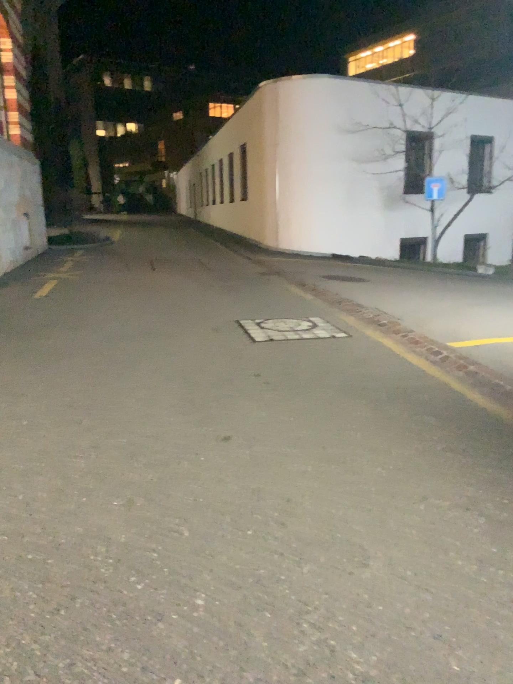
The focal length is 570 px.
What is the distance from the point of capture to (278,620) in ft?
6.59

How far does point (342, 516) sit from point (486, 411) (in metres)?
1.86

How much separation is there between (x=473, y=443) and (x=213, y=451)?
160cm

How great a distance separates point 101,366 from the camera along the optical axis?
476 cm

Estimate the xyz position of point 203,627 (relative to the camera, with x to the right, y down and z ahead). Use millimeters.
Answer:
(-182, 1020, 1966)

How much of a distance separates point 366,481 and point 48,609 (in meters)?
1.65

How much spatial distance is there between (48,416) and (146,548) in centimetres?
169

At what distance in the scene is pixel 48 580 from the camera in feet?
7.19

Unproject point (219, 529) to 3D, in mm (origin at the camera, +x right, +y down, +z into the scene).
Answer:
(-163, 876, 2547)

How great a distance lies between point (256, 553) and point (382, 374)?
2626 millimetres

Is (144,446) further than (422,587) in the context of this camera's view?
Yes

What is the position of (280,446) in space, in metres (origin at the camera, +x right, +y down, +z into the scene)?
(0.15, 0.67, 3.41)

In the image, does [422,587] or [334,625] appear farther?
[422,587]

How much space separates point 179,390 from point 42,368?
124cm

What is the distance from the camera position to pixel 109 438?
11.4 ft

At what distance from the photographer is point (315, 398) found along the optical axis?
4184 millimetres

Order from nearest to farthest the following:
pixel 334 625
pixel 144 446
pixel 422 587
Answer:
1. pixel 334 625
2. pixel 422 587
3. pixel 144 446

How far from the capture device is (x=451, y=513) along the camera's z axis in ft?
8.88

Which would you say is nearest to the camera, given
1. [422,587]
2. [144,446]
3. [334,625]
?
[334,625]

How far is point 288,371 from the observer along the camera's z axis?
15.6 feet

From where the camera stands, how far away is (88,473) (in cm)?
303

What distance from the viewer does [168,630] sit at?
195 cm
